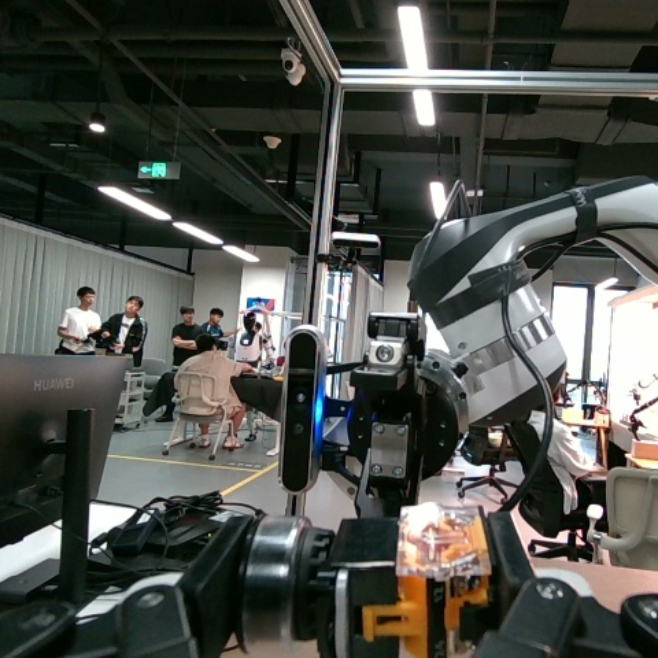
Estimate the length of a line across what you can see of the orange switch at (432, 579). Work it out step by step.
Actual size: about 2.5 cm
Edges: (396, 564), (487, 602)
Apparent size = sqrt((487 - 396)^2 + (602 - 564)^2) = 99 px
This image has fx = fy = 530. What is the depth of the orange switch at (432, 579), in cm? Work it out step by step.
Distance = focal length * actual size / apparent size = 530 * 2.5 / 99 = 13.4 cm
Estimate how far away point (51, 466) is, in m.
0.93
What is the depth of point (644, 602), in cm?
10.4
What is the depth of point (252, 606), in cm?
12.8
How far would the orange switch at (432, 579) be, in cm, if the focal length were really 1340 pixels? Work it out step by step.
Distance = focal length * actual size / apparent size = 1340 * 2.5 / 99 = 33.8 cm
